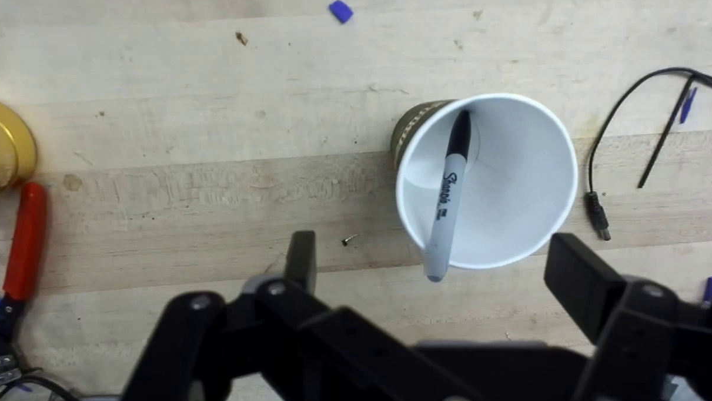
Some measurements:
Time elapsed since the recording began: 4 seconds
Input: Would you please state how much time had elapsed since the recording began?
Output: The elapsed time was 4 seconds.
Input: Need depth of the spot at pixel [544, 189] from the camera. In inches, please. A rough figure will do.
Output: The camera sees the spot at pixel [544, 189] at a depth of 9 in.
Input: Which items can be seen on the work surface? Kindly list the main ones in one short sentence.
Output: The surface holds a paper cup, a marker, a black cable with a plug, a red-handled tool, a yellow round object and a few small scraps.
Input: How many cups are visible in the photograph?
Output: One cup.
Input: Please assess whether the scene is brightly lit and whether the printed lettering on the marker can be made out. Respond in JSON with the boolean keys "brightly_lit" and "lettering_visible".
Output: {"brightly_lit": true, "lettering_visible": true}
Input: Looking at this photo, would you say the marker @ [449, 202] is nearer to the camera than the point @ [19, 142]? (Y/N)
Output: Y
